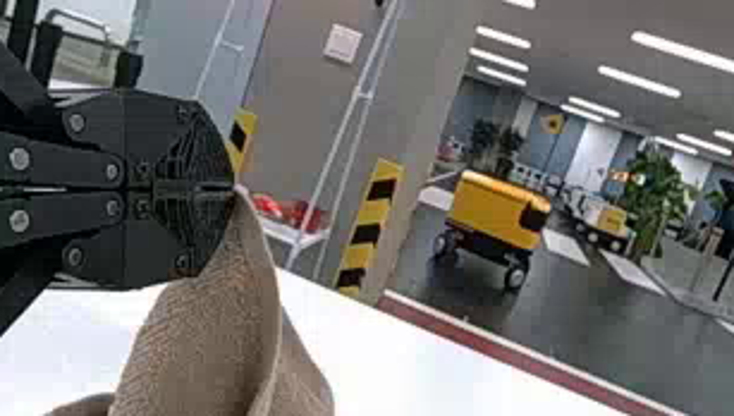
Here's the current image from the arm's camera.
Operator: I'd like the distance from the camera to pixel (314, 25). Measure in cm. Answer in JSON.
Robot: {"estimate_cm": 201.2}
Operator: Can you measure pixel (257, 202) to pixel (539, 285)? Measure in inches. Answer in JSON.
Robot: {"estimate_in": 126.2}
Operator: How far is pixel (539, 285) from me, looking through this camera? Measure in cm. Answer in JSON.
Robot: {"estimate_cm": 439.6}
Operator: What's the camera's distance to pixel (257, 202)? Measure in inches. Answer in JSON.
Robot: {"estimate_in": 74.7}
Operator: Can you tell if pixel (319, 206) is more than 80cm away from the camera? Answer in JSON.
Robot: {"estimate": true}
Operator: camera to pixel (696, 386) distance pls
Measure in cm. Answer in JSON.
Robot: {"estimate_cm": 319.0}
